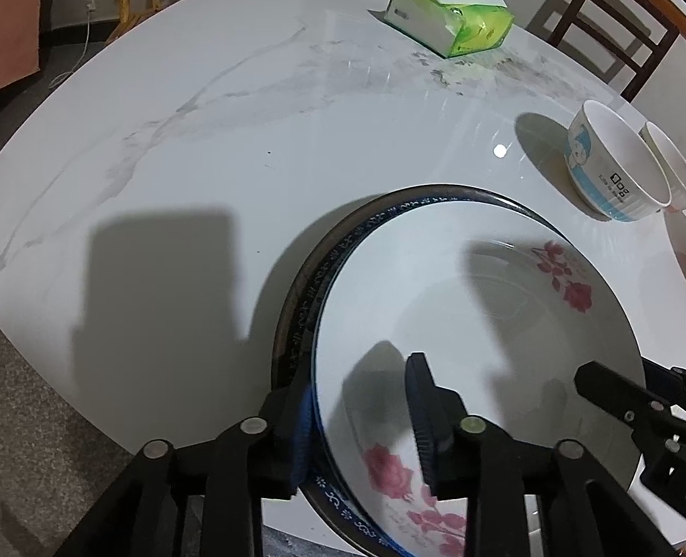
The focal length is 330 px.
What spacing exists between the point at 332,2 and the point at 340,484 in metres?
0.466

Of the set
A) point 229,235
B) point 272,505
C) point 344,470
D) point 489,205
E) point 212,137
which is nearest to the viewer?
point 344,470

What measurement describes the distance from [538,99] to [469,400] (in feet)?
1.109

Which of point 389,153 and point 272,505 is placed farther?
point 389,153

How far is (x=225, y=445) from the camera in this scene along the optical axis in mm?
70

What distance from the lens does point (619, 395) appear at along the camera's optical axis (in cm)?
10.2

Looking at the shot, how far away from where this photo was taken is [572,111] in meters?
0.297

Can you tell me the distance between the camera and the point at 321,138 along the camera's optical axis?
0.208 meters

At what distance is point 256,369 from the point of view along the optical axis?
149 mm

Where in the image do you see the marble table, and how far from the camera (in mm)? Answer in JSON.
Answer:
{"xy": [204, 137], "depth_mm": 197}

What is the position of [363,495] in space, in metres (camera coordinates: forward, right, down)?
(0.088, 0.005, 0.067)

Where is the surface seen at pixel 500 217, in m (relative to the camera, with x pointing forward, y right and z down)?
(0.154, 0.080, -0.031)

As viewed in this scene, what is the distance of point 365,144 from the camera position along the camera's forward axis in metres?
0.211

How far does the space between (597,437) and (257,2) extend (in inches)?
20.36

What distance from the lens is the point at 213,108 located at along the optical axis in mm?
209

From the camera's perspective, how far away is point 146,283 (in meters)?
0.156

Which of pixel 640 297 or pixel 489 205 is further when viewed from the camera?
pixel 640 297

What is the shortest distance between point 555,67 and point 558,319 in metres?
0.440
